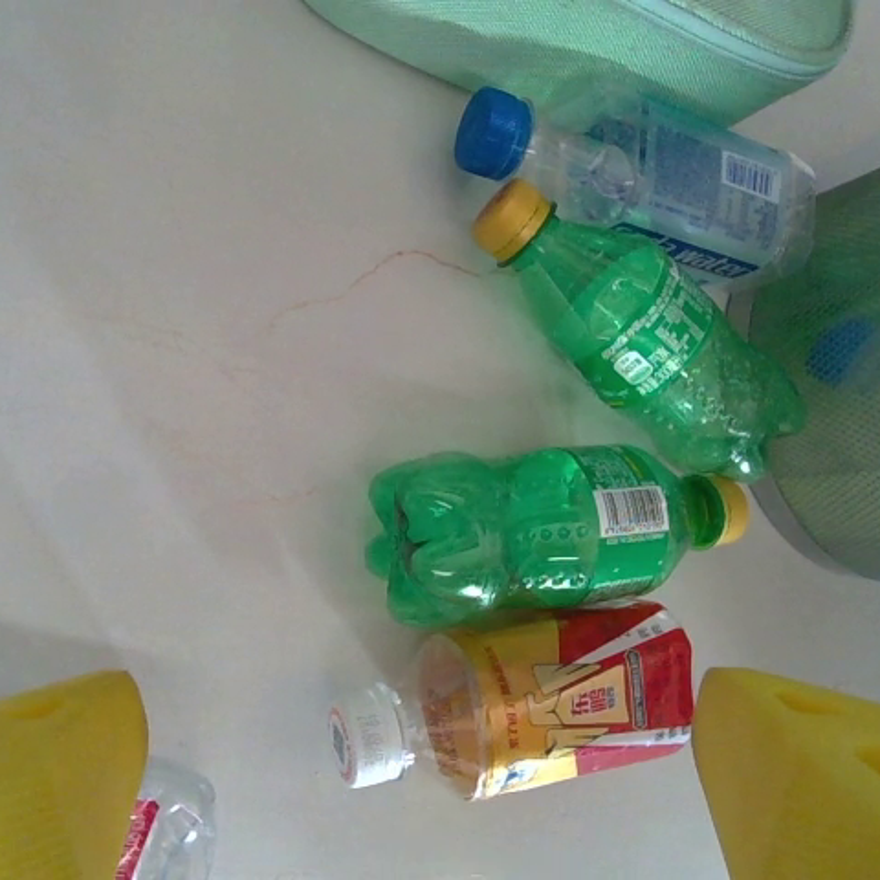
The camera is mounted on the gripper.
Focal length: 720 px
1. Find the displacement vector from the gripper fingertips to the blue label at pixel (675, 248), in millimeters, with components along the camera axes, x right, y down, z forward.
(113, -116, 211)
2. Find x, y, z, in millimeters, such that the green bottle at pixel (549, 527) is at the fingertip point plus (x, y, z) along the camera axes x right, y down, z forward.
(48, -4, 156)
